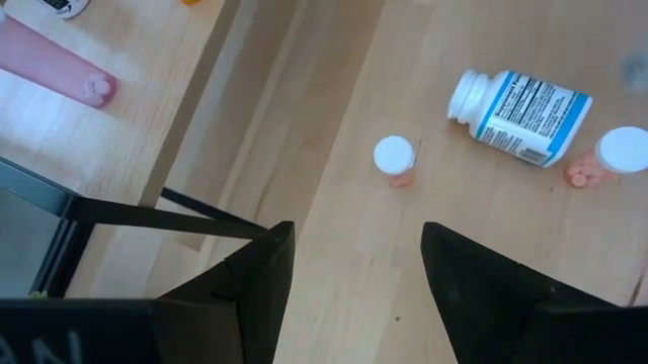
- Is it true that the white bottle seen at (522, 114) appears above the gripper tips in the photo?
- yes
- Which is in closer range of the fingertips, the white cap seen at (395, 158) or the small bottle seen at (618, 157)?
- the white cap
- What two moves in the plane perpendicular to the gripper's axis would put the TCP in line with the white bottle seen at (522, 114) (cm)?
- right: 12.3cm, up: 2.5cm
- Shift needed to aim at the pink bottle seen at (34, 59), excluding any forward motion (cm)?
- left: 15.8cm, up: 5.9cm
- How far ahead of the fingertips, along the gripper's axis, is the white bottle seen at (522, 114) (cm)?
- around 12.9cm
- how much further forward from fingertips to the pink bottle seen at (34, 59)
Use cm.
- around 7.9cm
